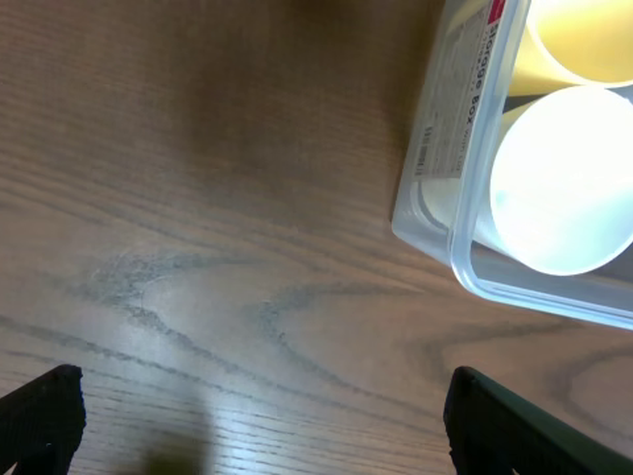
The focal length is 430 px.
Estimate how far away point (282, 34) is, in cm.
24.2
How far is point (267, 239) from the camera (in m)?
0.26
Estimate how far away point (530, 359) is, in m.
0.29
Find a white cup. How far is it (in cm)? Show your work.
Location: (570, 195)
Endpoints: (548, 274), (597, 87)
Span in the image = √((597 - 548)² + (274 - 87)²) = 193 px
True span ≈ 7.7 cm
Depth = focal length · true span / span in the image = 430 · 7.7 / 193 = 17.2 cm
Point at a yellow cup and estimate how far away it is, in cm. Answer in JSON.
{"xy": [596, 41], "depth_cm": 19.2}
